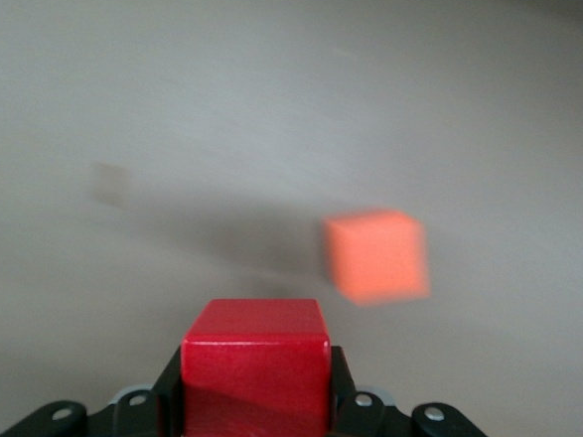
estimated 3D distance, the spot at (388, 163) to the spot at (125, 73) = 194mm
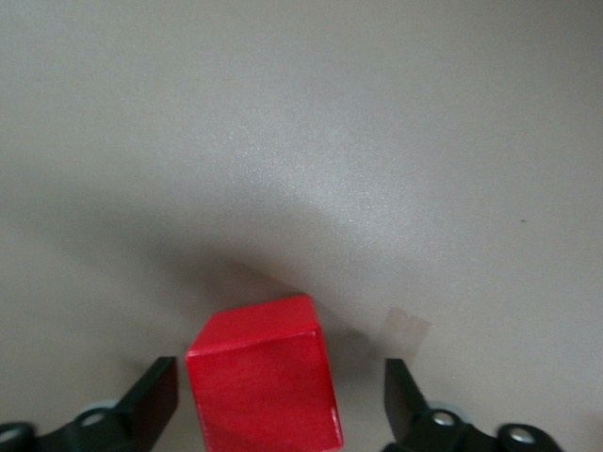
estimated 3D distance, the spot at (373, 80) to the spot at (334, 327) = 115mm
